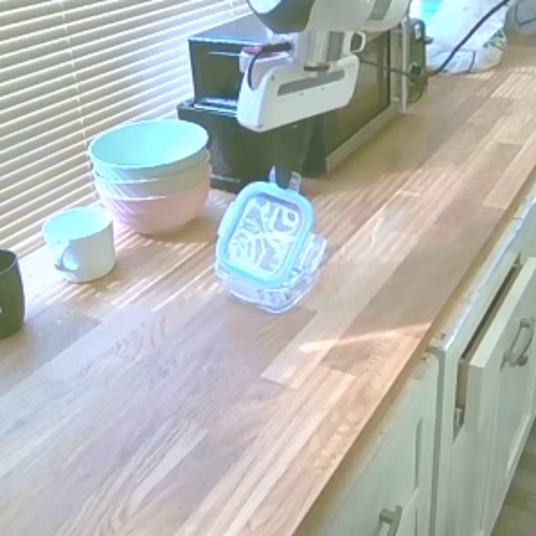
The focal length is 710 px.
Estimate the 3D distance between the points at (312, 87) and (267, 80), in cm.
9.2
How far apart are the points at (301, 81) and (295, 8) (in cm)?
18.7
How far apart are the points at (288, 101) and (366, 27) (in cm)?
14.2
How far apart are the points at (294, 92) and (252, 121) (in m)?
0.069
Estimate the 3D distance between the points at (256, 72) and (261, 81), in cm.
1.2
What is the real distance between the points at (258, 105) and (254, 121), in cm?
1.9
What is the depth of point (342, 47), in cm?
83.4
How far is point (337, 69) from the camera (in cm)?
89.2
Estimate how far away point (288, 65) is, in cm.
80.7
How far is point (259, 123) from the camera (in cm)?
80.3
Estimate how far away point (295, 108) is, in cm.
84.9
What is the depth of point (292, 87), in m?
0.830
